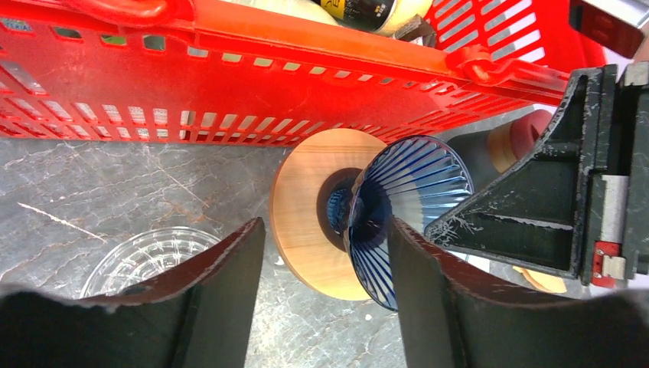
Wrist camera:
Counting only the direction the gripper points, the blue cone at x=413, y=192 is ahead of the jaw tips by 5.1 cm.
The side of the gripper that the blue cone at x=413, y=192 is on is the right.
